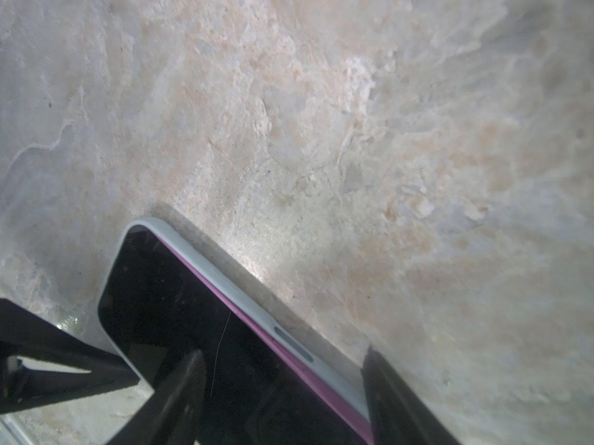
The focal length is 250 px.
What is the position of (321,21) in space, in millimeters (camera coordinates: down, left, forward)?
(-73, -9, 98)

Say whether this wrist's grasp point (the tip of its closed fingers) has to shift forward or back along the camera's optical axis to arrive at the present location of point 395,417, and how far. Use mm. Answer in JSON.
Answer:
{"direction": "back", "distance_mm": 24}

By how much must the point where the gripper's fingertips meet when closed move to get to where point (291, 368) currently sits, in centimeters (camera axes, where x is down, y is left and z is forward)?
(0.7, -0.4, 1.2)

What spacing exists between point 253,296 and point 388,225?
6.9cm

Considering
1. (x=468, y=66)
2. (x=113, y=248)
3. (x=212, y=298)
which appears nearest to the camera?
(x=468, y=66)

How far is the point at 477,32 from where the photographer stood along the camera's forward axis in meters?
0.087

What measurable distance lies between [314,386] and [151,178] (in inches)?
4.79

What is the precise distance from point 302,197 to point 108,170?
0.112 meters

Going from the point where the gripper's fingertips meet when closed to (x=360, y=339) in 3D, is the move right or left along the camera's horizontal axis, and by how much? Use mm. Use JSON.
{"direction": "right", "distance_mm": 33}

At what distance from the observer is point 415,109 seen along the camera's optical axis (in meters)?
0.094

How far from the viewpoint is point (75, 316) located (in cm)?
15.6

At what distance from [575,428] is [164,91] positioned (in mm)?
210

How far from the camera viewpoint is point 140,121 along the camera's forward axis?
0.410 ft

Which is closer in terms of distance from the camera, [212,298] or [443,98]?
[443,98]

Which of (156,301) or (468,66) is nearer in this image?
(468,66)

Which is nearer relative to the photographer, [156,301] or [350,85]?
[350,85]

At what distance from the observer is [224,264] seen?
0.122 m

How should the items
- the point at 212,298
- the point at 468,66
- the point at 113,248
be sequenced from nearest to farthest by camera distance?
the point at 468,66
the point at 212,298
the point at 113,248

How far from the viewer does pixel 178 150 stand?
0.398 ft

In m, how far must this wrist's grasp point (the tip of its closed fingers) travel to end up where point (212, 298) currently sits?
0.042

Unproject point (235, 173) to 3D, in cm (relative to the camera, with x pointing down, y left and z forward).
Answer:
(-2.1, 2.9, 11.5)

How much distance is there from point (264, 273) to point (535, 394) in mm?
111

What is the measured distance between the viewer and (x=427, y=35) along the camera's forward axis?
0.296ft

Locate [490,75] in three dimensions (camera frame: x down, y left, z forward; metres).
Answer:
(-0.046, -0.064, 0.087)

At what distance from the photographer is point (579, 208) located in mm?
86

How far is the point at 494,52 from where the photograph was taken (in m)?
0.086

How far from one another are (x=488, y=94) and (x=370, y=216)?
0.054 m
